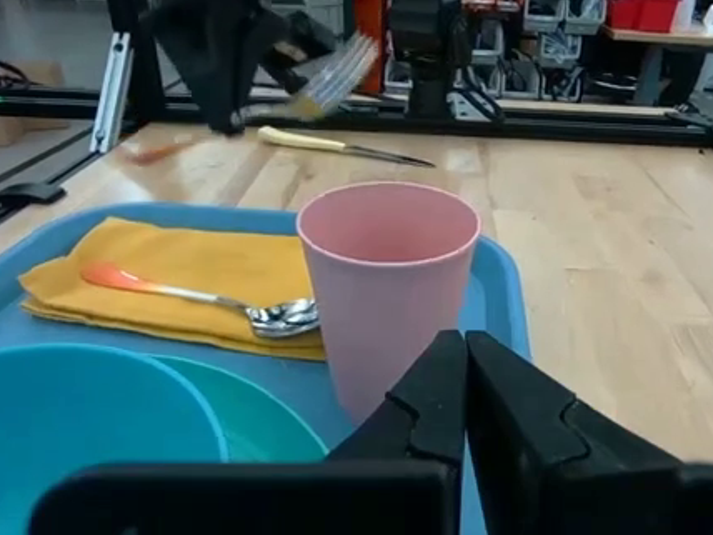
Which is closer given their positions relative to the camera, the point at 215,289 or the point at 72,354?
the point at 72,354

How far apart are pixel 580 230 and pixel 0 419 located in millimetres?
404

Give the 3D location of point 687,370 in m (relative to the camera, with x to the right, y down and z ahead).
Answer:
(0.194, 0.061, 0.299)

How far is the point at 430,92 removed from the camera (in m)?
0.643

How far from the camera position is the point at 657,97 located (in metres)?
2.276

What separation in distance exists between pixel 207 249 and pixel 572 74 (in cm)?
198.8

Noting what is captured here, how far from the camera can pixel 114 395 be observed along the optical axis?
20.5 cm

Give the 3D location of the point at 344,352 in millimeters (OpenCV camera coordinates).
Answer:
(-5, 39, 250)

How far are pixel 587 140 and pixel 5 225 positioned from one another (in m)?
0.596

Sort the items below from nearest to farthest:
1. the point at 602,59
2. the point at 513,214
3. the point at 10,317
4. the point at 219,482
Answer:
the point at 219,482
the point at 10,317
the point at 513,214
the point at 602,59

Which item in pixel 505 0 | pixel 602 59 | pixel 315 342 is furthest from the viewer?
pixel 602 59

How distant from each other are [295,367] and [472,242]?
5.49 inches

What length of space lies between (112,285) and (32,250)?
0.254 ft

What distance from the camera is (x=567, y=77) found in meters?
2.001

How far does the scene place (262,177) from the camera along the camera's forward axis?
53.4 cm

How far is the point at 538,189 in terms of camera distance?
512 mm

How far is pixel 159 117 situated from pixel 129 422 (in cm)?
54.8

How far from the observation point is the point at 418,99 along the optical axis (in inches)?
25.56

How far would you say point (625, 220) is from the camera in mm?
455

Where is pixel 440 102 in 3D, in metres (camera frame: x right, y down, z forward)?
(0.103, -0.201, 0.647)

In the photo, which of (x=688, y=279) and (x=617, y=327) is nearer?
(x=617, y=327)

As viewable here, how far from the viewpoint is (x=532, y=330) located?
1.090 ft

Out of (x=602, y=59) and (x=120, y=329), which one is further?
(x=602, y=59)
